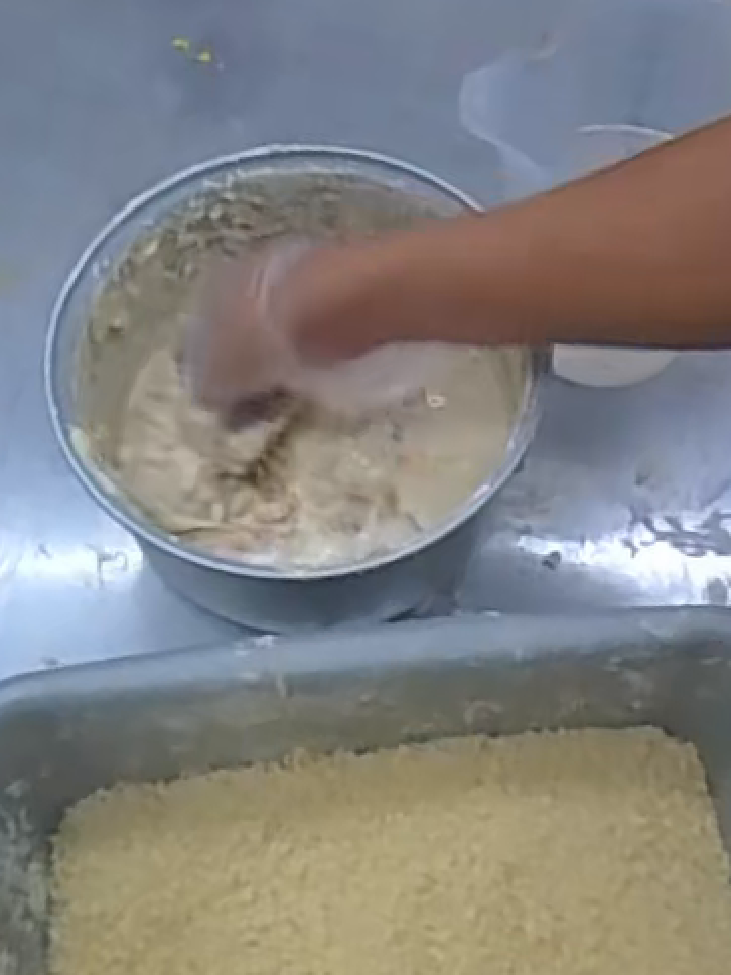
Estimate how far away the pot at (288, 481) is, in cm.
58.7
